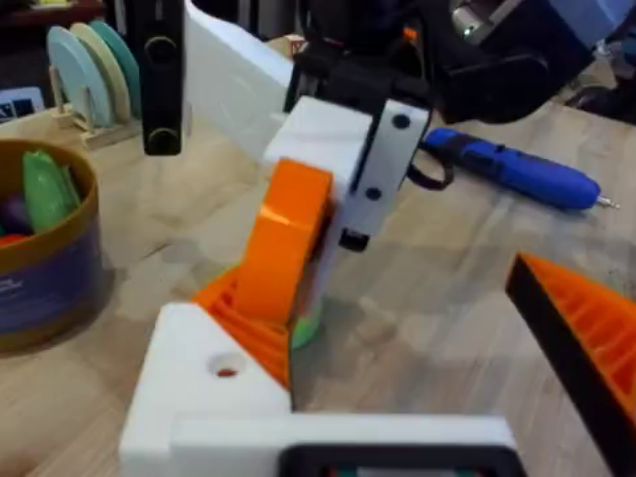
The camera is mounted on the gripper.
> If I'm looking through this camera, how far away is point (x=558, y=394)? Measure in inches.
14.3
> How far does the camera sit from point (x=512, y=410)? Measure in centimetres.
34.4
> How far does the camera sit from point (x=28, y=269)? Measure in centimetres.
27.7
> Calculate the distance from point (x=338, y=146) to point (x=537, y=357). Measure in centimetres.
29.3
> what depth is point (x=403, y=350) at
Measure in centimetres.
37.2
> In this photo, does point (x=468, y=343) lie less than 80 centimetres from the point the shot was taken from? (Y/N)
Y
